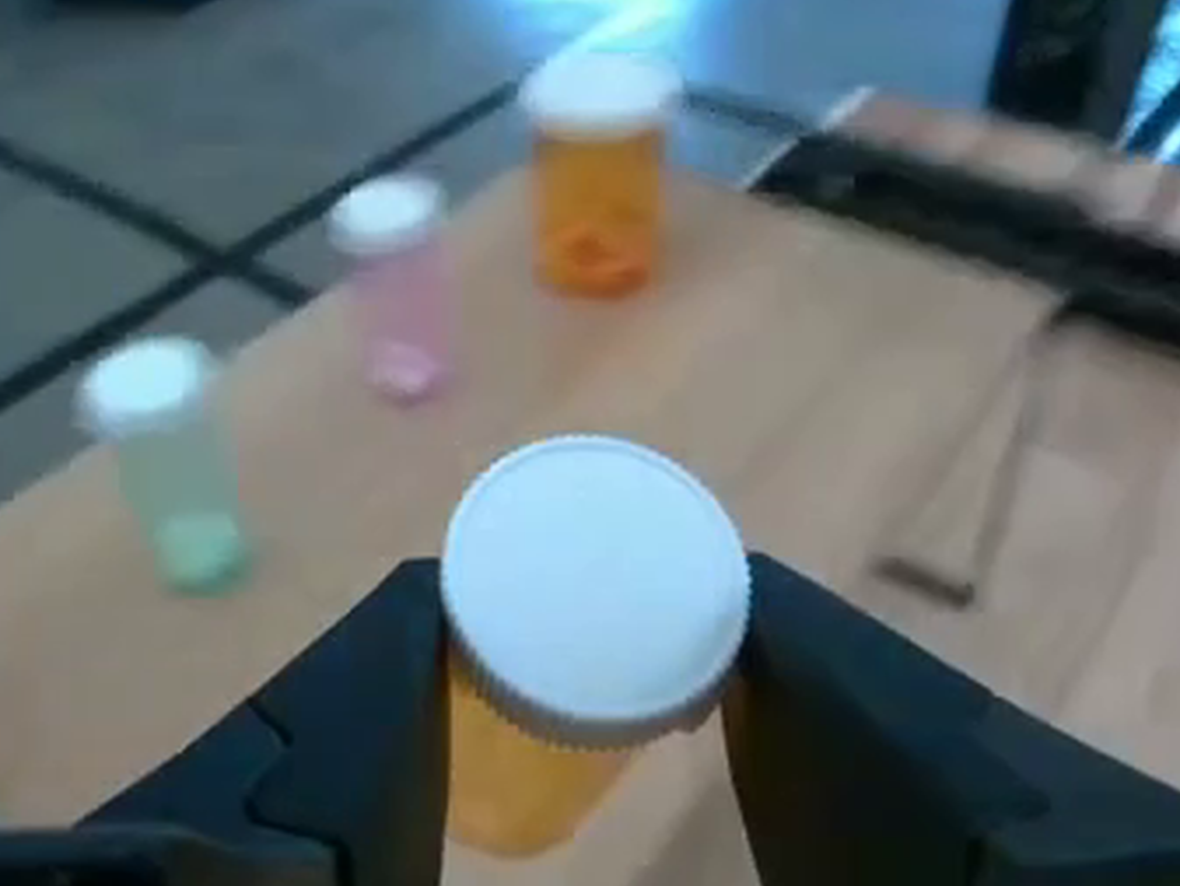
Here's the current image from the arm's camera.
Side to side, the width of the pink bottle is about 0.025 m.
Between the pink bottle and the white cap @ <590, 565>, the one that lies farther from the camera is the pink bottle.
From the image, the width of the white cap @ <590, 565> is estimated at 0.026 m.
The longest visible dimension of the pink bottle is 0.065 m.
